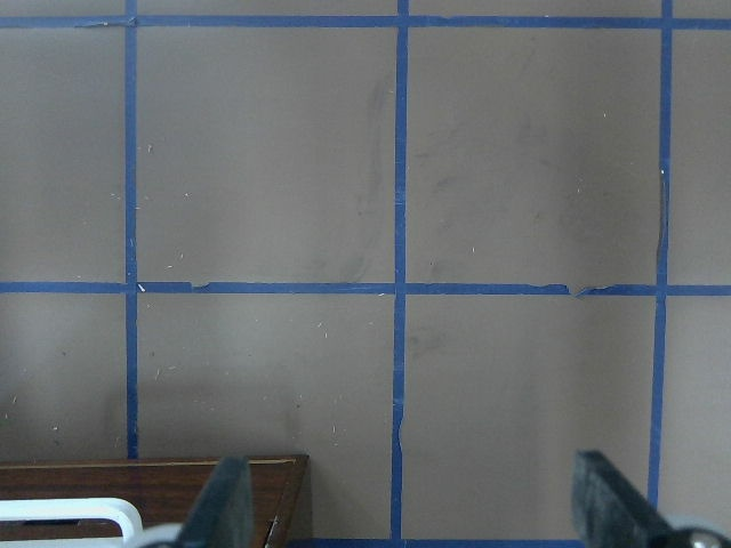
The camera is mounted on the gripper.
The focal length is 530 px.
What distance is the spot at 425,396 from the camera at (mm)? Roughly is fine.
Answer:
487 mm
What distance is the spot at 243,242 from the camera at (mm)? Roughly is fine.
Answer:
480 mm
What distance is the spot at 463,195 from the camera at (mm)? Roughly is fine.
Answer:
478 mm
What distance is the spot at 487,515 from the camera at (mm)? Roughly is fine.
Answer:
493 mm
